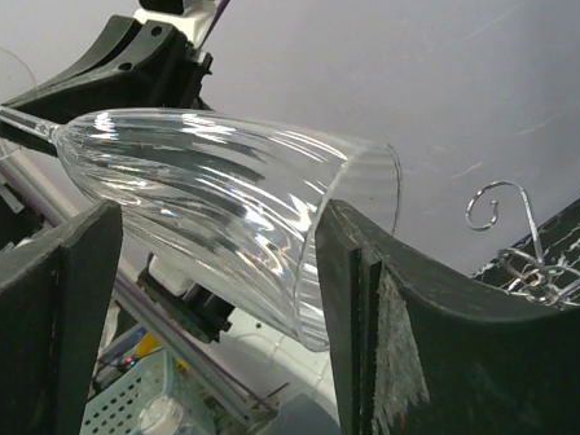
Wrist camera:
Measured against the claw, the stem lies left.
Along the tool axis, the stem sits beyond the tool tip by 85 millimeters.
